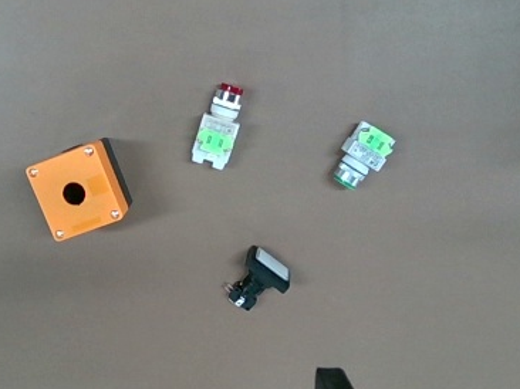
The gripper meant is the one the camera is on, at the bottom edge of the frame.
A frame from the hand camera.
> What is the current distance between the fingertips and the orange box at [80, 189]?
1. 54.0 centimetres 2. 25.7 centimetres 3. 37.3 centimetres 4. 78.1 centimetres
3
